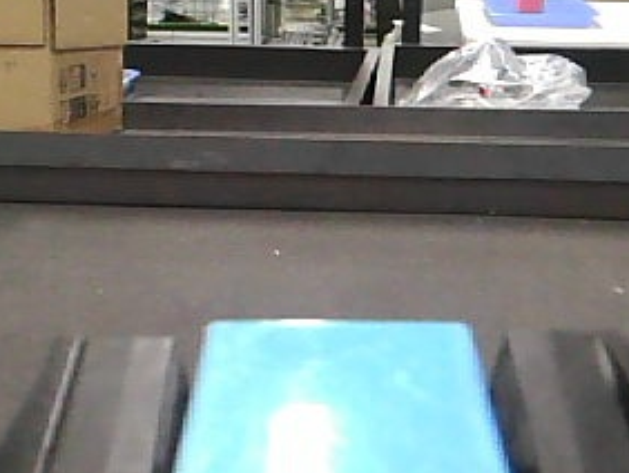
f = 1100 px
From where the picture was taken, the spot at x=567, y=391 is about 10.1 centimetres away.
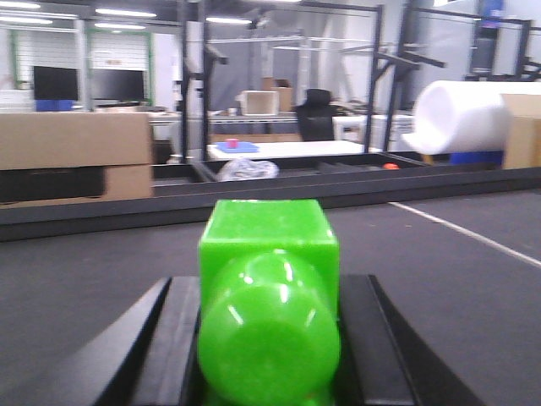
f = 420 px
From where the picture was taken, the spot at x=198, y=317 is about 10.3 centimetres away.
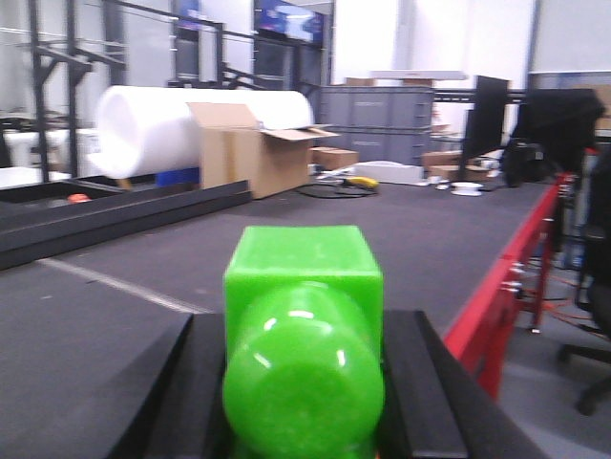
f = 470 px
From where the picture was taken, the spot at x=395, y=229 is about 138.3 centimetres away.
